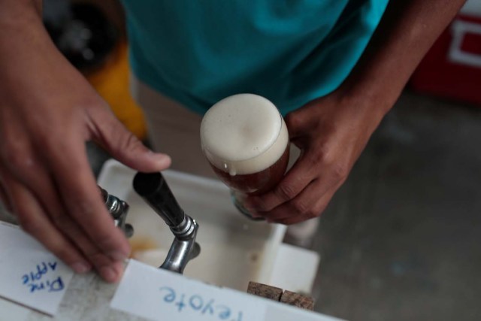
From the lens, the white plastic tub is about thirty-six inches away.
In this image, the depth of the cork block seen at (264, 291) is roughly twenty-six inches.
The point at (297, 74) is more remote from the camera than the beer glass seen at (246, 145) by nine inches.
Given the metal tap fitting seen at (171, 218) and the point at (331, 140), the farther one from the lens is the point at (331, 140).
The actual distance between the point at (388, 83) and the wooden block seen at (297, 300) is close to twelve inches.
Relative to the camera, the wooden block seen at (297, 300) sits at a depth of twenty-six inches.
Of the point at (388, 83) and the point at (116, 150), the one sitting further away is the point at (388, 83).
